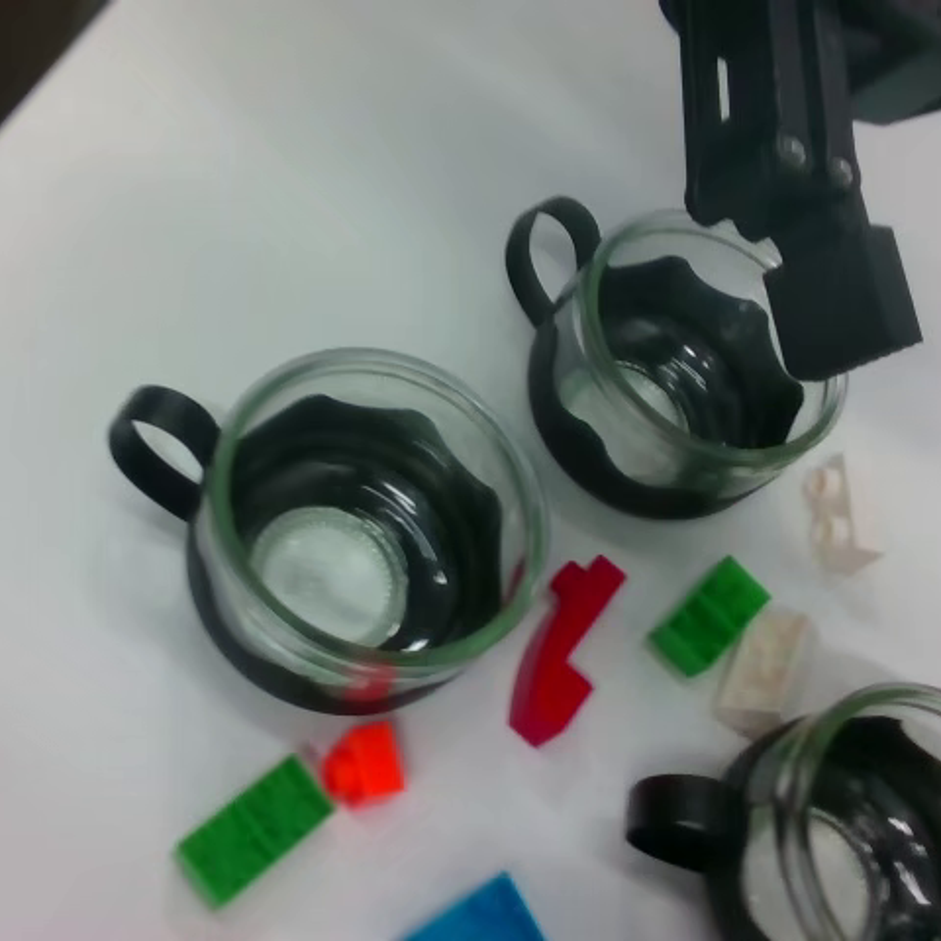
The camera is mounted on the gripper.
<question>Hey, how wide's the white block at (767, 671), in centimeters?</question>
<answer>2.1 cm</answer>
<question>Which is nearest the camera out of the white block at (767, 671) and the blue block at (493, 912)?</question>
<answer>the blue block</answer>
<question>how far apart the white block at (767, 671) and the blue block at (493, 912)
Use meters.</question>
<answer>0.104 m</answer>
